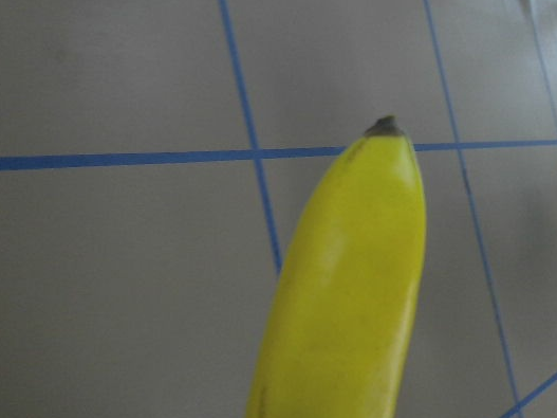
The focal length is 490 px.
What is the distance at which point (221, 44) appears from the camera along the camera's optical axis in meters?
0.498

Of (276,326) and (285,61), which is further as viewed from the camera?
(285,61)

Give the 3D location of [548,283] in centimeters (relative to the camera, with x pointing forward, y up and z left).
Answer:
(86.8, -12.9, -46.9)

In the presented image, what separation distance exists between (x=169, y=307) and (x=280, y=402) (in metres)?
0.312

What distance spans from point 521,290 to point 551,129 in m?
0.374

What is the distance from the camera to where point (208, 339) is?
0.435 metres

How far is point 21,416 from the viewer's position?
333 mm

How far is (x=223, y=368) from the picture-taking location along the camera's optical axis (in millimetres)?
439

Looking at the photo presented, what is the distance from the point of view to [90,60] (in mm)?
407

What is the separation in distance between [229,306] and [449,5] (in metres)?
0.643

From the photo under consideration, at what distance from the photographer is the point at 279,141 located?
527mm

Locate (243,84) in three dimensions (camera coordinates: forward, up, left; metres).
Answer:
(0.508, 0.129, 0.036)

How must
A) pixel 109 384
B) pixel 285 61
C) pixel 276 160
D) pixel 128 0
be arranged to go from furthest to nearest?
1. pixel 285 61
2. pixel 276 160
3. pixel 128 0
4. pixel 109 384

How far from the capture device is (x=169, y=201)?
0.432 meters

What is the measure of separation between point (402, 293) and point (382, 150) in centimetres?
4.4

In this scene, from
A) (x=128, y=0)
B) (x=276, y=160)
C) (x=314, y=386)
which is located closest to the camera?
(x=314, y=386)

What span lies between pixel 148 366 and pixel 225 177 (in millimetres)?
186

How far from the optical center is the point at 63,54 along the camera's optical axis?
39.4 centimetres

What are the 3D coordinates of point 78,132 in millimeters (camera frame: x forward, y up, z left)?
(391, 61, 161)

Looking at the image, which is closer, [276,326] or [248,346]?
[276,326]

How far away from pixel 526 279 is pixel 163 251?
0.652 metres

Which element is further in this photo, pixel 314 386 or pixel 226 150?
pixel 226 150

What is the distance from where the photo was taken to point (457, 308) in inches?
26.84
